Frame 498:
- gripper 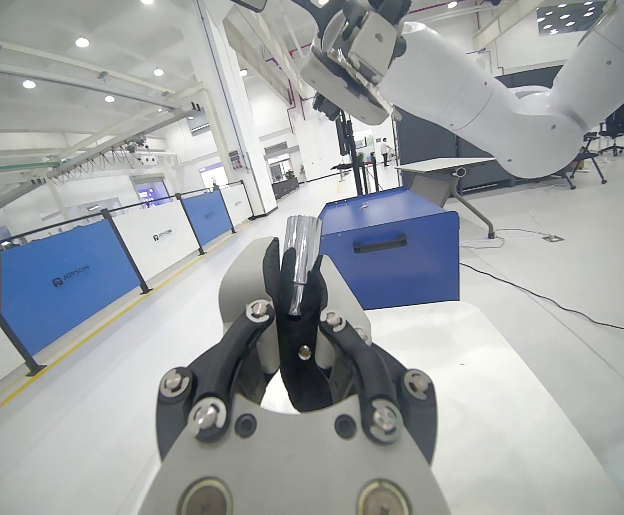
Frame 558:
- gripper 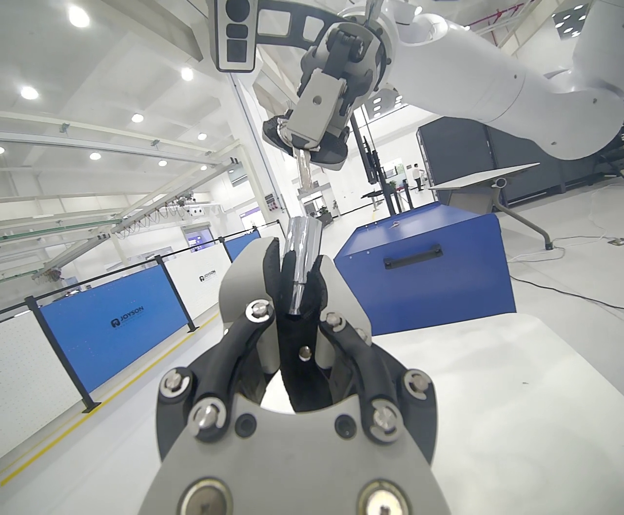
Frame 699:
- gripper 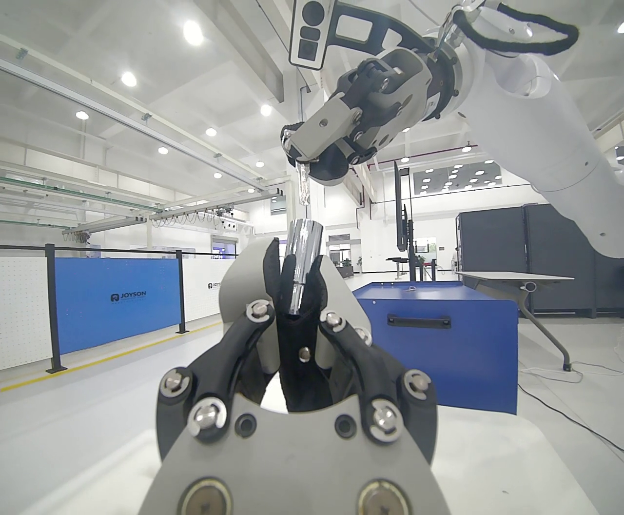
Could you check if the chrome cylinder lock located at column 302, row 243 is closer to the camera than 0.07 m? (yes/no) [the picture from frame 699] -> no
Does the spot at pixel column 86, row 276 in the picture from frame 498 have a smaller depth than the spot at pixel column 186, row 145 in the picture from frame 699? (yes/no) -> yes
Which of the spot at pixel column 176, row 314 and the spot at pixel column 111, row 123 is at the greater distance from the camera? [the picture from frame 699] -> the spot at pixel column 111, row 123
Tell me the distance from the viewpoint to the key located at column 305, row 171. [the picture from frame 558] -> approx. 0.15 m
